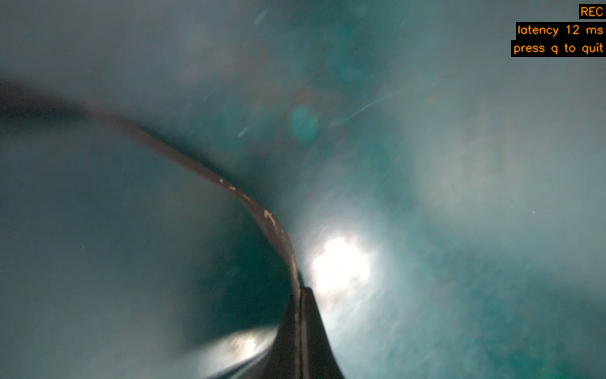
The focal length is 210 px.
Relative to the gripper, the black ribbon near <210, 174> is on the left.
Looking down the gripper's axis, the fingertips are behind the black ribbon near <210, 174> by 1.7 cm.
